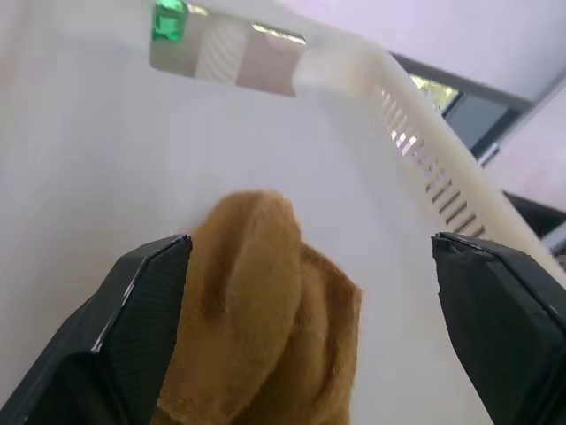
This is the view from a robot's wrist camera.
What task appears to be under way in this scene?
Picking up or placing a cloth
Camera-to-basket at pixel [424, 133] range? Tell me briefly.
The basket at pixel [424, 133] sits about 24.8 centimetres away.
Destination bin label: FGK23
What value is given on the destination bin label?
FGK23
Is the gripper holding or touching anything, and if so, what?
The gripper does not appear to be holding anything, as its jaws are open.
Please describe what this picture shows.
Two dark gripper fingers are spread apart around a crumpled brown cloth inside a white plastic basket with slotted sides.
